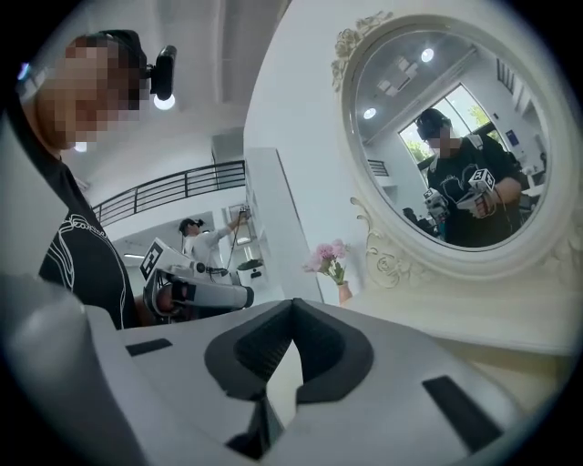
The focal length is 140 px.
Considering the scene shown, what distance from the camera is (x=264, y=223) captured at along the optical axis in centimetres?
90.0

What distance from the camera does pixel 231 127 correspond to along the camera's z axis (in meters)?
3.270

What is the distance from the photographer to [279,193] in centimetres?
96.8

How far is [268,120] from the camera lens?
3.521 ft

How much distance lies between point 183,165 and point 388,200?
14.305 feet

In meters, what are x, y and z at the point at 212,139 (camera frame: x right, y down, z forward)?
(-2.298, -2.690, 3.254)

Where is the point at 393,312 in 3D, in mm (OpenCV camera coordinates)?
(247, 197, 263)

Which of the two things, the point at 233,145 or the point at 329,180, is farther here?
the point at 233,145

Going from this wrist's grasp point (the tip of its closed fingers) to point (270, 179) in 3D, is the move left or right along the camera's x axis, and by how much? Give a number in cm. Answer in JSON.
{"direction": "left", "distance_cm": 15.2}

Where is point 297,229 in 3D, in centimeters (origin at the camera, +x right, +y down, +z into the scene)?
(4.0, -1.4, 94.4)

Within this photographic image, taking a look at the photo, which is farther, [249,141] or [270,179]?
[249,141]

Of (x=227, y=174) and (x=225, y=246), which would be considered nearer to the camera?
(x=225, y=246)

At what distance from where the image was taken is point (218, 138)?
130.29 inches

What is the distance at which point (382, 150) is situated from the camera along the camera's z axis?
1.058 ft

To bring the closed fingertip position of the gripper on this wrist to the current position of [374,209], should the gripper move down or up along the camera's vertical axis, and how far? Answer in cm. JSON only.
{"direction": "up", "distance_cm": 11.4}

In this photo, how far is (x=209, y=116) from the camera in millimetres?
3011

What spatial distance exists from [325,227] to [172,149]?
472.3 cm

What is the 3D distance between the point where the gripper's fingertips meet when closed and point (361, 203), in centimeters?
38.4

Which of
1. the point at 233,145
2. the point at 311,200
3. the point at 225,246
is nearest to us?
the point at 311,200

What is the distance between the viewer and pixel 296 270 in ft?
2.912

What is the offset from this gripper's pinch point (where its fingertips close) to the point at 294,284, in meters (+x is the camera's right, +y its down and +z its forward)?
(0.027, 0.291, 0.760)

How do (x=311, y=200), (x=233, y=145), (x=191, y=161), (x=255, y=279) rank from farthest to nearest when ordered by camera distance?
(x=233, y=145) → (x=191, y=161) → (x=255, y=279) → (x=311, y=200)

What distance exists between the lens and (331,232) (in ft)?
2.120

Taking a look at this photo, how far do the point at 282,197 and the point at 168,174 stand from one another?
12.471 ft

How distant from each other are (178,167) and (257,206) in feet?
12.022

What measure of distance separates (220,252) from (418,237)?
2.848m

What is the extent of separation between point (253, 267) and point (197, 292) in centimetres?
205.1
